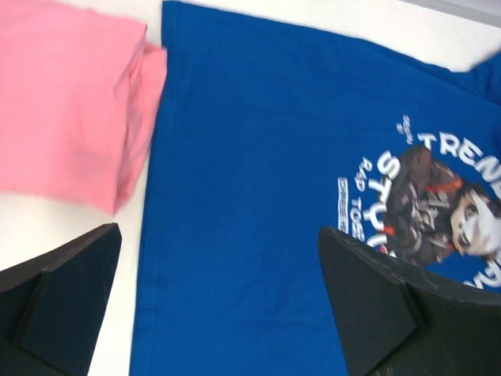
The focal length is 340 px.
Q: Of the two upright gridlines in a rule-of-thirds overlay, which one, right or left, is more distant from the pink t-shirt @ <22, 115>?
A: right
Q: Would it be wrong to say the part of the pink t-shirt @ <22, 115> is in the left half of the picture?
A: no
